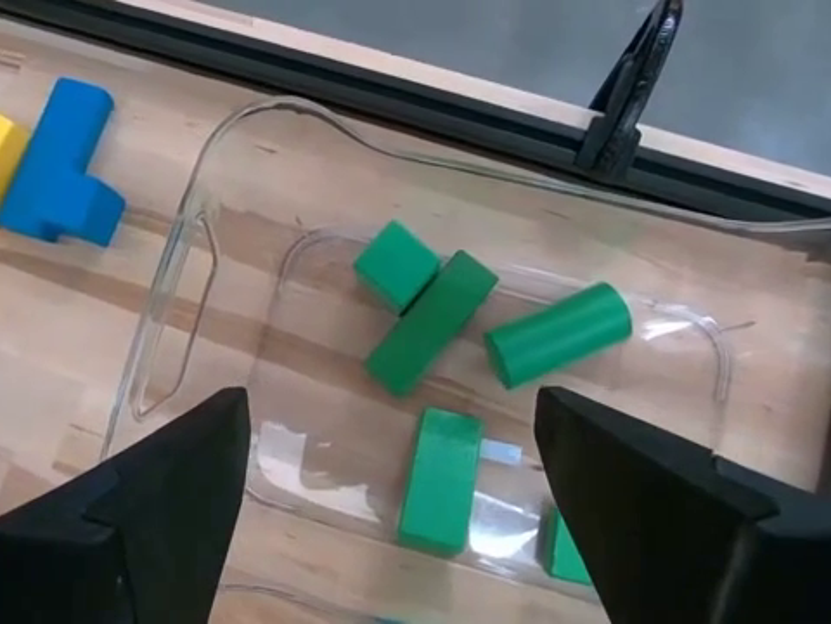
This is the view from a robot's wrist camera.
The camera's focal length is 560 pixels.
### How far must the fingertips go to be at the cylinder?
Options: 17 cm | 62 cm | 32 cm
17 cm

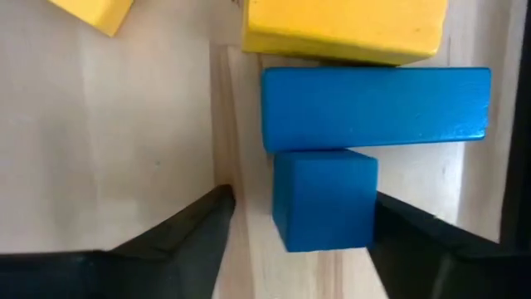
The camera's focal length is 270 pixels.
### How far must the fingertips go to be at the blue bar?
4 cm

